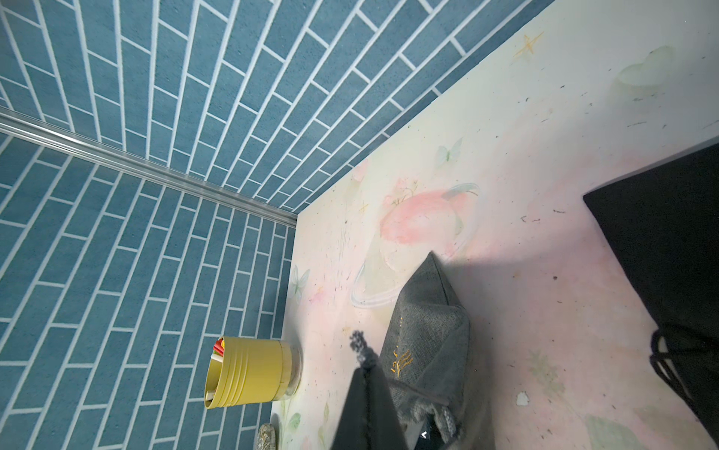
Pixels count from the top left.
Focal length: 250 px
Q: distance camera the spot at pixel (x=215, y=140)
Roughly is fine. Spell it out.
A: fifty-four centimetres
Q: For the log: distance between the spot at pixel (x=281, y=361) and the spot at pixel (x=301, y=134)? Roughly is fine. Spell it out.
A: forty-three centimetres
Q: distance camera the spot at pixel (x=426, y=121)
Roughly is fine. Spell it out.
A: forty-three centimetres
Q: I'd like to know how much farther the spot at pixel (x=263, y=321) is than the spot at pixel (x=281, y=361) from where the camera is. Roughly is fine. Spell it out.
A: eighteen centimetres
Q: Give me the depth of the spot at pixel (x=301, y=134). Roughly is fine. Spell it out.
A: fifty-three centimetres
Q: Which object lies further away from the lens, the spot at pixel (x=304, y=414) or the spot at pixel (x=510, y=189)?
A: the spot at pixel (x=304, y=414)
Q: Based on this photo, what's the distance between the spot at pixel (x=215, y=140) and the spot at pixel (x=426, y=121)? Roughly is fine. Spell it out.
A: forty-four centimetres
